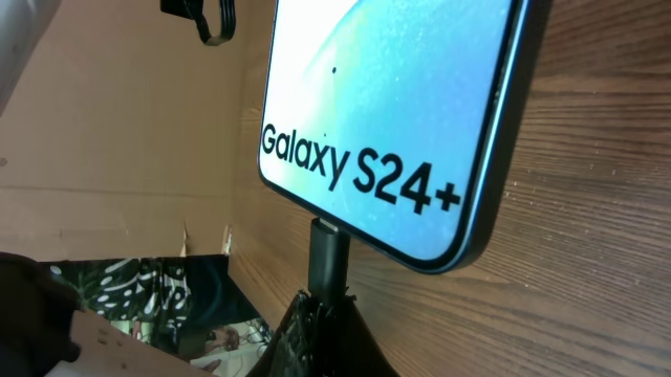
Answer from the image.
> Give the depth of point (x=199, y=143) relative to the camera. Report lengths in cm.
81.7 centimetres.
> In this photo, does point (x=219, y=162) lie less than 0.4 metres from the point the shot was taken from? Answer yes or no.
no
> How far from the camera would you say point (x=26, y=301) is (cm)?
Around 20.5 centimetres.
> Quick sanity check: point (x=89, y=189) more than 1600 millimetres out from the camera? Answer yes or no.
no
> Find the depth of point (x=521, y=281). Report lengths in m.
Estimated at 0.271 metres.
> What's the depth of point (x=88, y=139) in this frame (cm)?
Its depth is about 70.0 centimetres.
